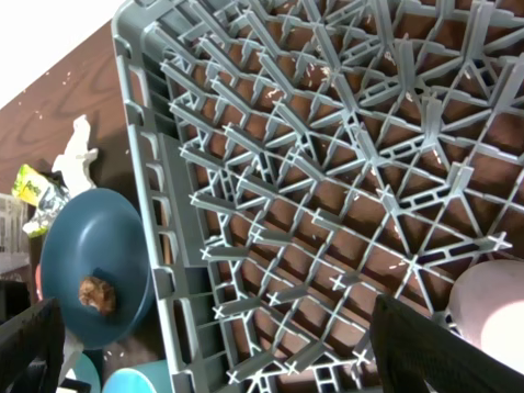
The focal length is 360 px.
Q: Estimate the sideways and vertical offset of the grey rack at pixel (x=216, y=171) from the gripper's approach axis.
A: Left by 1 centimetre, down by 8 centimetres.
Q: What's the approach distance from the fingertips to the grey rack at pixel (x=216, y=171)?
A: About 32 centimetres.
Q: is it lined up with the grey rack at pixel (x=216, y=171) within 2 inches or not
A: No.
